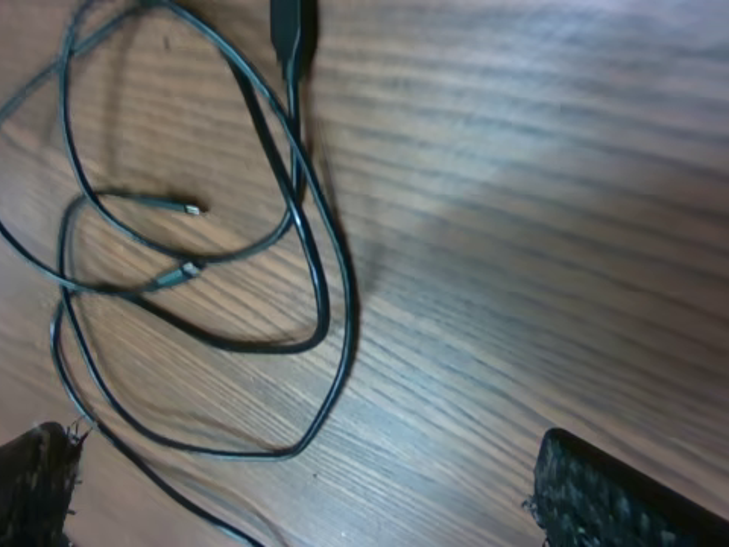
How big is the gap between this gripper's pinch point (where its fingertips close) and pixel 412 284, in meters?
0.12

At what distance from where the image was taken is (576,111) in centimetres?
16.2

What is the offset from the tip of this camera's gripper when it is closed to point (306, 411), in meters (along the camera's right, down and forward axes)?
(-0.020, 0.036, 0.157)

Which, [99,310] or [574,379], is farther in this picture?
[99,310]

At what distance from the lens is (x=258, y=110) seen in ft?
0.67

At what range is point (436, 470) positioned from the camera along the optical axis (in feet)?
0.75

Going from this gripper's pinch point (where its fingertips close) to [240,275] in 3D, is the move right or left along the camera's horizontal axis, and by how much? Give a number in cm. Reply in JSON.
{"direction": "left", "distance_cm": 5.2}

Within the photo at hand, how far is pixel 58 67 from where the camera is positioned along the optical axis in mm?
246

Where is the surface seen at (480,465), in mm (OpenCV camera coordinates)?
(49, 82, 217)

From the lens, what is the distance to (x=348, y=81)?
0.19 metres

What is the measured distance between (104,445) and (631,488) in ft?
1.23

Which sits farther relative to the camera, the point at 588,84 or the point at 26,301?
the point at 26,301

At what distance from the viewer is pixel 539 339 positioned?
189mm

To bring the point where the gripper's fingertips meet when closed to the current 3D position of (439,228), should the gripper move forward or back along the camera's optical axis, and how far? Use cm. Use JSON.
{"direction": "forward", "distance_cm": 9.7}

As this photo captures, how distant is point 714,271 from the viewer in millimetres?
160

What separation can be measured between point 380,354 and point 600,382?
8.5 centimetres

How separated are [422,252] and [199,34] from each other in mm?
136

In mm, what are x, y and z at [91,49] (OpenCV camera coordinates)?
(-140, -115, 237)

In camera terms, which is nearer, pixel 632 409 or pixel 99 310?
pixel 632 409

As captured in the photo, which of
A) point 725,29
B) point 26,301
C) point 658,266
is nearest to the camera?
point 725,29

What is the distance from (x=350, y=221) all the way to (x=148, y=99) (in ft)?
0.40

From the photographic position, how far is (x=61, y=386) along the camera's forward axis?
350 millimetres

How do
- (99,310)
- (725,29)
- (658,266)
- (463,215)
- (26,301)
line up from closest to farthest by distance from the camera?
(725,29) → (658,266) → (463,215) → (99,310) → (26,301)

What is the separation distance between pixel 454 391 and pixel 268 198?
0.12 m

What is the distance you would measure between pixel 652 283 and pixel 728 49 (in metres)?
0.07

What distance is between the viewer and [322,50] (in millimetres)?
189

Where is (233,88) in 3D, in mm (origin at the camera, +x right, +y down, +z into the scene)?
(-58, -81, 210)
